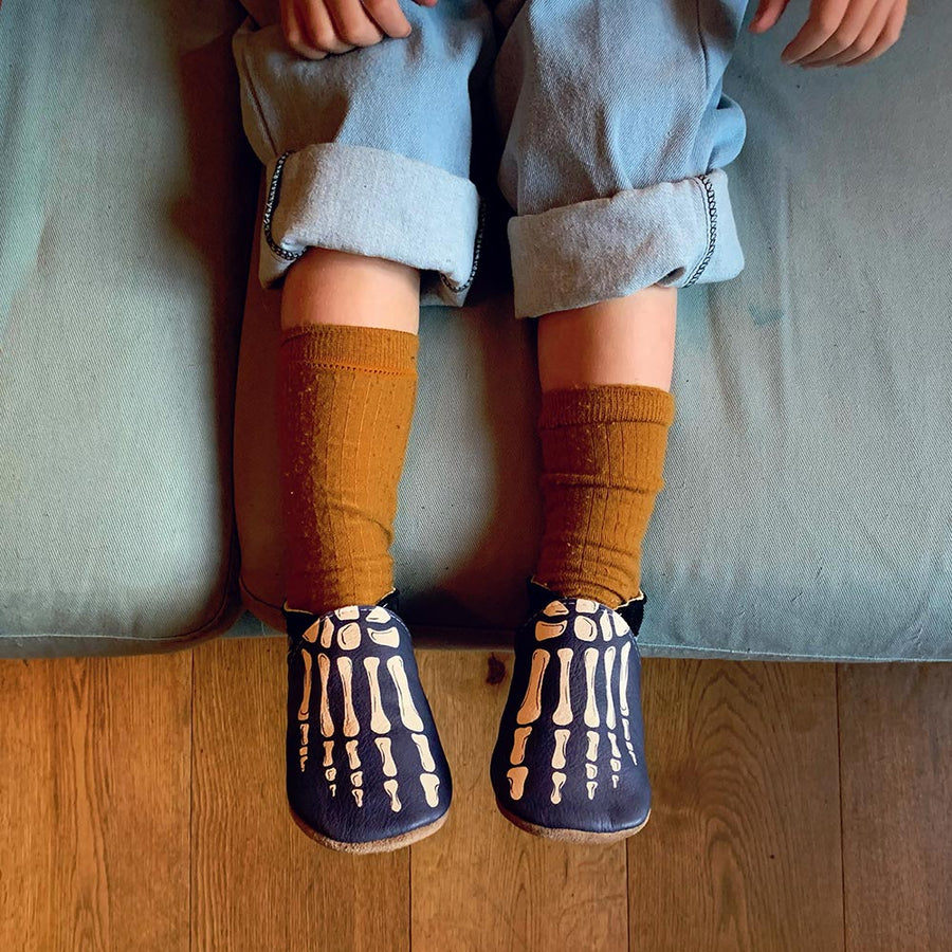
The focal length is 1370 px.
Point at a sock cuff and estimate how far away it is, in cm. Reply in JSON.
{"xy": [606, 405], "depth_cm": 66.6}
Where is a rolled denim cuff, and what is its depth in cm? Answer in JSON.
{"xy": [625, 244], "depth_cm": 65.6}
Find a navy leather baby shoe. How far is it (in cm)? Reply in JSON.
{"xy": [574, 722], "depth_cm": 64.4}
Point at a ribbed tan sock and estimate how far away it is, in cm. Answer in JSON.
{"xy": [342, 457], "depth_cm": 66.3}
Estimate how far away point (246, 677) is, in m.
0.894
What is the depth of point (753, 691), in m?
0.890
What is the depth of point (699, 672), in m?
0.891
